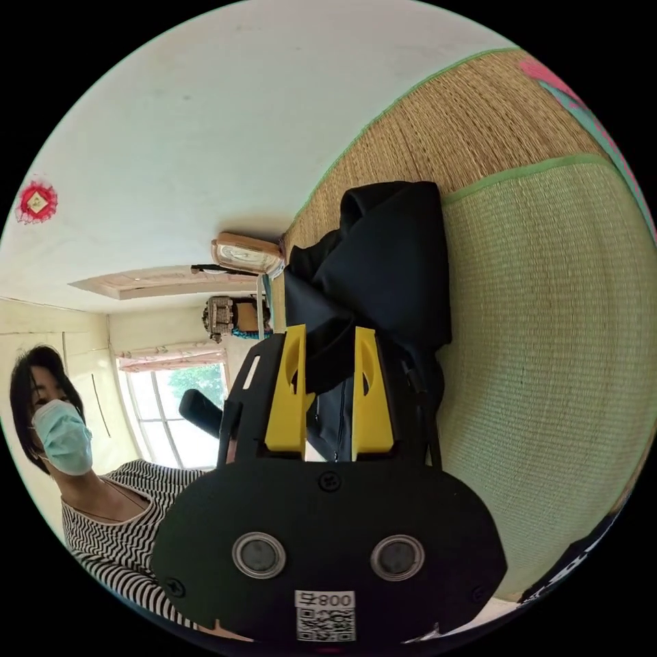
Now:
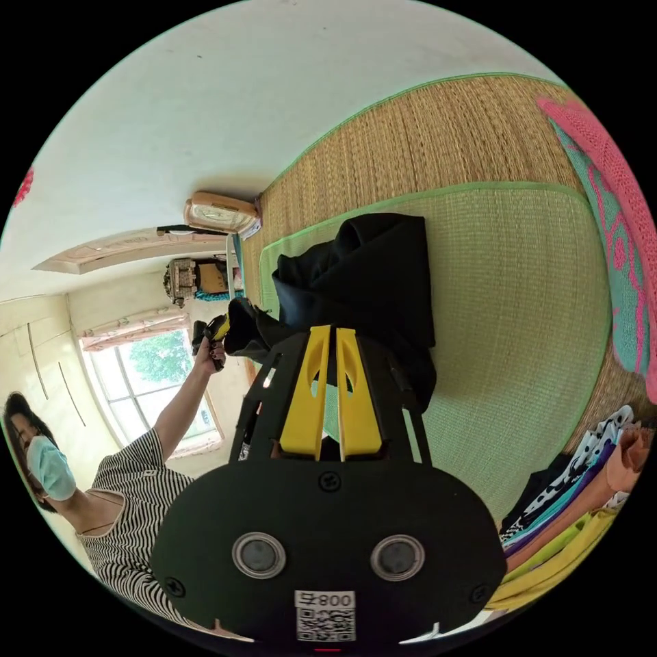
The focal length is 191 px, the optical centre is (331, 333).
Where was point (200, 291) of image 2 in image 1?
[236, 329]
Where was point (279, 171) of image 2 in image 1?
[297, 209]
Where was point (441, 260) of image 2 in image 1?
[468, 284]
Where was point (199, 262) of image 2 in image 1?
[236, 301]
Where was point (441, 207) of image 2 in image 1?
[458, 215]
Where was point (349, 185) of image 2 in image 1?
hidden
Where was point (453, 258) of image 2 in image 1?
[483, 278]
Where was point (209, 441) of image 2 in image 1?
hidden
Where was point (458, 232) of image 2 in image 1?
[484, 242]
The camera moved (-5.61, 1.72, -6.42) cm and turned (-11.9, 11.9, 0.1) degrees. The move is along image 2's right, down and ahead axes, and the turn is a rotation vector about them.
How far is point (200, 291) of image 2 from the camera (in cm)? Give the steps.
Match in image 1: (236, 329)
Lens distortion: too large to triangulate
Depth by eye ≈ 209.6 cm
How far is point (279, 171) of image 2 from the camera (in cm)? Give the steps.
Match in image 1: (297, 209)
Lens distortion: too large to triangulate
Depth by eye ≈ 55.6 cm
